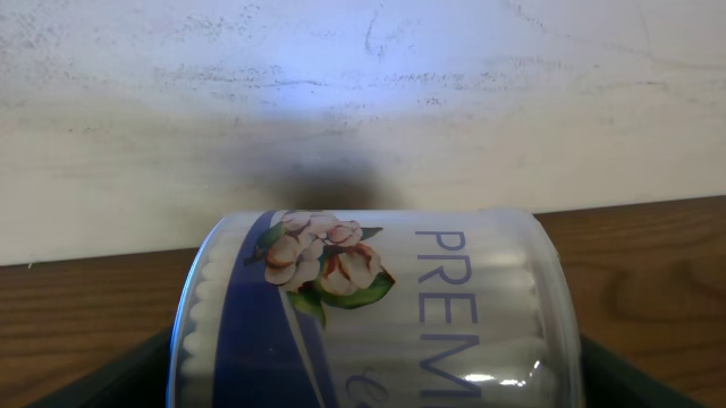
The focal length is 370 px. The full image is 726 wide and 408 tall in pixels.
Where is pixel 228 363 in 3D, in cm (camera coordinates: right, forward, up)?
(-2.7, 7.1, -3.1)

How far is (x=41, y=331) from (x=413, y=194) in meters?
0.252

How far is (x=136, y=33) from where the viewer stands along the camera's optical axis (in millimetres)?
143

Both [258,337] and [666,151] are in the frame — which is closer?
[258,337]

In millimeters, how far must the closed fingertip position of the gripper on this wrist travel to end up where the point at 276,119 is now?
132

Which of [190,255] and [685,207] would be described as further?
[685,207]

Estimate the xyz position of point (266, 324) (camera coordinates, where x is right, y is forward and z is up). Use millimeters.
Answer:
(-20, 75, -24)

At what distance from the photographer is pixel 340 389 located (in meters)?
0.070

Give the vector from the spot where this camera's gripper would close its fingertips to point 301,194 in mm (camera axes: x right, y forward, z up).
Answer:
(-42, 149, 41)

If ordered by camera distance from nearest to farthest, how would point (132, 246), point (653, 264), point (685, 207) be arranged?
point (132, 246) < point (653, 264) < point (685, 207)

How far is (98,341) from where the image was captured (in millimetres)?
222

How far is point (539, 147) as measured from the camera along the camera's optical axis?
0.258 metres

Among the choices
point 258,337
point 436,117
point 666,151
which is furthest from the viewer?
point 666,151

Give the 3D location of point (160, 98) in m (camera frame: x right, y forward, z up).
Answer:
(-0.094, 0.167, 0.049)

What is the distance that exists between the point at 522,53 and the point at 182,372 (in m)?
0.200

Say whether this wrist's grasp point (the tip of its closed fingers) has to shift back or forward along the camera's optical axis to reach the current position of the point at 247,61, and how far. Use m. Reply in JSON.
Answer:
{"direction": "forward", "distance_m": 0.067}

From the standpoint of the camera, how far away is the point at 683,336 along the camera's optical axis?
297mm

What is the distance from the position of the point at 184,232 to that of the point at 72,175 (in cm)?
7.5

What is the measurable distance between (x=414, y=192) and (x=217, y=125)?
0.143 metres

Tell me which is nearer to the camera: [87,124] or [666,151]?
[87,124]

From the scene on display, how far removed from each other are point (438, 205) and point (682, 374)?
22.4 centimetres

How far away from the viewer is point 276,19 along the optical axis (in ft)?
0.493

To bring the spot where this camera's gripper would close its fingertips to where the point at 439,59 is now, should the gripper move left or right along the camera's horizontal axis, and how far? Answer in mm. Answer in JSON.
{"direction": "right", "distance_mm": 38}

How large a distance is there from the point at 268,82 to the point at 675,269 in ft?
1.278

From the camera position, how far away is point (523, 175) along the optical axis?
11.13 inches

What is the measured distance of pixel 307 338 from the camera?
0.074 meters

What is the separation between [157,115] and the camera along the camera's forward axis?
0.570 ft
